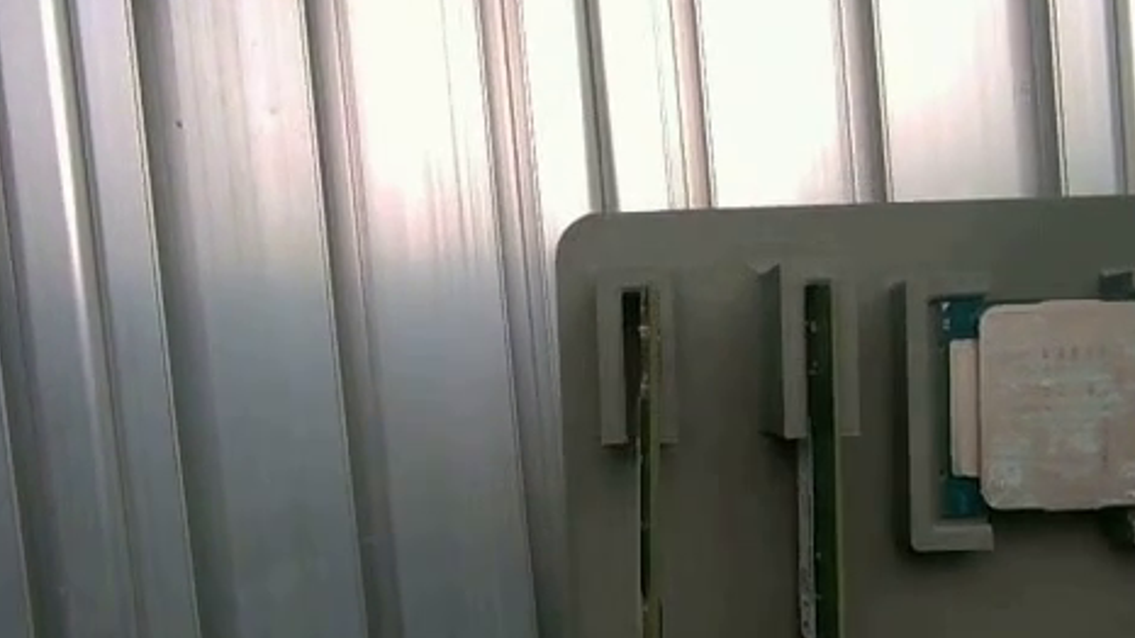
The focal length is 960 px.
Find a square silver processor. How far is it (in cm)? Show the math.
Location: (1075, 378)
Edges: (1072, 300), (1072, 510)
Size in pixels = 510 - 300 = 210 px
True size ≈ 4.3 cm
Distance from the camera = focal length × true size / size in pixels = 960 × 4.3 / 210 = 19.7 cm
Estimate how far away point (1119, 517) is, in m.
0.20
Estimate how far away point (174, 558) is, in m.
0.23
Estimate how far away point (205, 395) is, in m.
0.22
